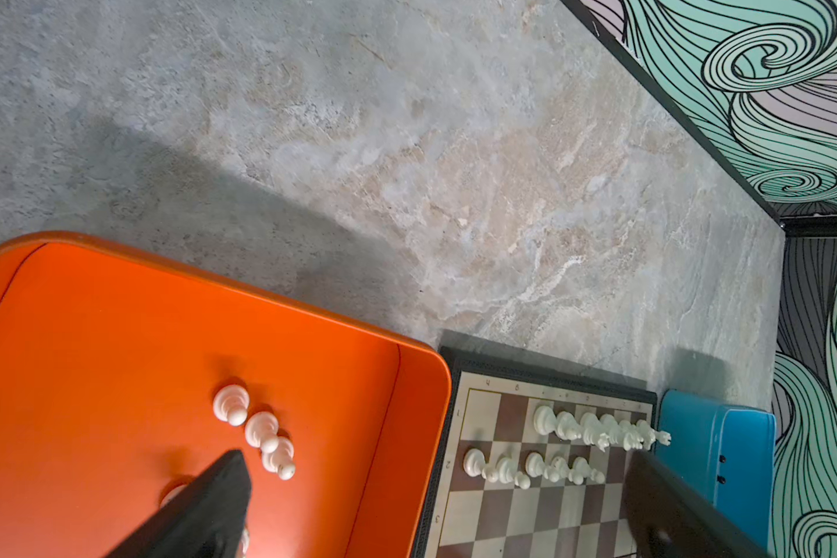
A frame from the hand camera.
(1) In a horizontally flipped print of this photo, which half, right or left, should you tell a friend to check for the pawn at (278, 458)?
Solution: right
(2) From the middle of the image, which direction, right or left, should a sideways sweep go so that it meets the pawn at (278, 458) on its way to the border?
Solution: left
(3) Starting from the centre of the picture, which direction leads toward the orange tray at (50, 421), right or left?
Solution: left
